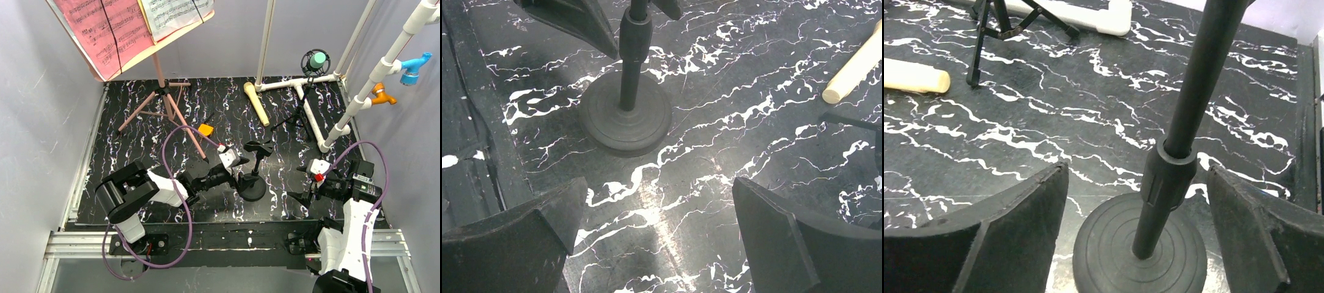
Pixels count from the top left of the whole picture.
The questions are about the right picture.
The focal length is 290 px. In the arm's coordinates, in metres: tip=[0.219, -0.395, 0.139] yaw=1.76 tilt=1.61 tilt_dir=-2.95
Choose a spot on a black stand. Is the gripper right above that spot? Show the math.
Black stand: at (1195, 86)
Going straight down, the gripper lands at: (1123, 246)
Error right in the picture ≈ 0.015 m
Error up in the picture ≈ -0.007 m (as if seen from straight overhead; perspective puts the point's pixel above the landing spot)
Picture right, in the arm's axes = (cos(yaw), sin(yaw)) = (cos(1.76), sin(1.76)) = (-0.188, 0.982)
Picture up, in the arm's axes = (-sin(yaw), cos(yaw)) = (-0.982, -0.188)
Move = error right · picture right + error up · picture up = 0.015 · (-0.188, 0.982) + (-0.007) · (-0.982, -0.188) = (0.004, 0.016) m
Goal = tip + move = (0.219, -0.395) + (0.004, 0.016) = (0.223, -0.379) m
Length of the move = √(0.004² + 0.016²) = 0.016 m
Lined up (within 0.02 m)? 0.016 < 0.02, so yes
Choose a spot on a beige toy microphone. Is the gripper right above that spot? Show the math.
Beige toy microphone: at (903, 75)
Going straight down, the gripper lands at: (1123, 246)
Error right in the picture ≈ -0.250 m
Error up in the picture ≈ 0.173 m
Picture right, in the arm's axes = (cos(yaw), sin(yaw)) = (cos(1.76), sin(1.76)) = (-0.188, 0.982)
Picture up, in the arm's axes = (-sin(yaw), cos(yaw)) = (-0.982, -0.188)
Move = error right · picture right + error up · picture up = -0.250 · (-0.188, 0.982) + 0.173 · (-0.982, -0.188) = (-0.123, -0.278) m
Goal = tip + move = (0.219, -0.395) + (-0.123, -0.278) = (0.096, -0.673) m
Length of the move = √((-0.123)² + (-0.278)²) = 0.304 m
Lined up (within 0.02 m)? 0.304 ≥ 0.02, so no
